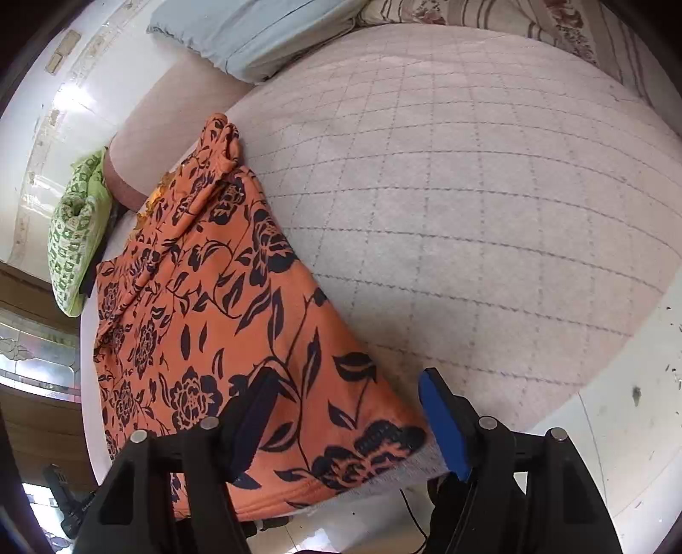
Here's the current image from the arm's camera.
dist the surface at x=258, y=220 to the surface at x=495, y=252 (m) = 0.16
the surface at x=417, y=386 depth value (m) = 0.11
Euclidean distance the surface at x=371, y=394 to the surface at x=486, y=165 (m) = 0.14
nearer of the surface at x=371, y=394 and the surface at x=258, y=220 = surface at x=371, y=394
the surface at x=495, y=252 depth estimate (m) = 0.11
the surface at x=176, y=342 vs the surface at x=486, y=165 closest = surface at x=486, y=165
depth of the surface at x=398, y=196 (m) = 0.14
